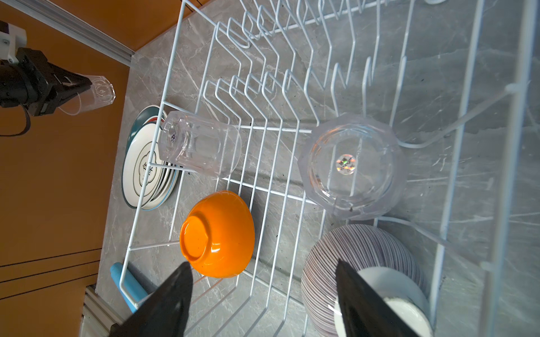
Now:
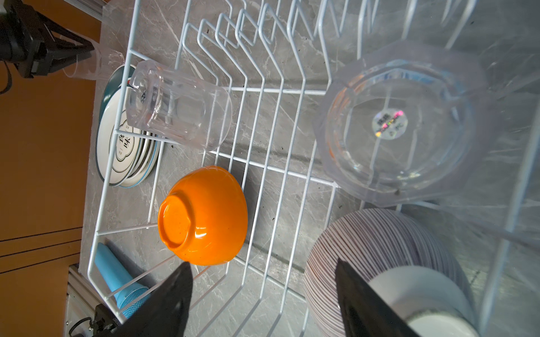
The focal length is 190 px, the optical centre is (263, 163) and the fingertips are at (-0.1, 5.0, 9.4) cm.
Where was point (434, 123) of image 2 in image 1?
[375, 164]
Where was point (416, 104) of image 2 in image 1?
[365, 150]
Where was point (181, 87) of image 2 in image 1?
[200, 128]
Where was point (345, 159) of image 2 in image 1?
[319, 187]
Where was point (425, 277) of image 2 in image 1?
[387, 275]
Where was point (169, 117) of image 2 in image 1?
[189, 152]
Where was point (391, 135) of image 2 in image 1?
[348, 172]
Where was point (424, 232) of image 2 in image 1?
[392, 242]
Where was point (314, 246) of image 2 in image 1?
[308, 256]
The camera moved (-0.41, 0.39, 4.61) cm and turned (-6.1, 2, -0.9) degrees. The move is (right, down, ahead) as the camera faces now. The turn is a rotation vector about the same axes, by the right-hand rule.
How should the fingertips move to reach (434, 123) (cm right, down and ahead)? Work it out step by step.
Same point in image 1: (375, 164)
Lens distortion: small
Without the rotation = (375, 164) rotated by (6.1, -2, 0.9) degrees = (367, 146)
Disparity in x = 367 − 434 = -67 px
Pixels from centre = 367 − 263 = 104 px
Depth = (focal length × move right − pixels from centre × move ahead) / disparity = (190 × (-0.41) − 104 × 4.61) / (-67) = (-77.9 − 479.44) / (-67) = -557.34 / (-67) = 8.3 cm
Right of the camera ≈ 7.5 cm
Down from the camera ≈ -1.6 cm
From the fingertips = (right, down, depth) − fingertips = (7.5, -1.6, 8.3) − (-0.1, 5.0, 9.4) = (7.6, -6.6, -1.1) cm
Would closing now pinch that exact spot? no
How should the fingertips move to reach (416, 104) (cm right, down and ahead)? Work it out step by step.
Same point in image 1: (365, 150)
Lens distortion: small
Without the rotation = (365, 150) rotated by (6.1, -2, 0.9) degrees = (358, 131)
Disparity in x = 358 − 416 = -58 px
Pixels from centre = 358 − 263 = 95 px
Depth = (focal length × move right − pixels from centre × move ahead) / disparity = (190 × (-0.41) − 95 × 4.61) / (-58) = (-77.9 − 437.95) / (-58) = -515.85 / (-58) = 8.9 cm
Right of the camera ≈ 7.2 cm
Down from the camera ≈ -2.6 cm
From the fingertips = (right, down, depth) − fingertips = (7.2, -2.6, 8.9) − (-0.1, 5.0, 9.4) = (7.3, -7.6, -0.5) cm
Would closing now pinch that exact spot? no
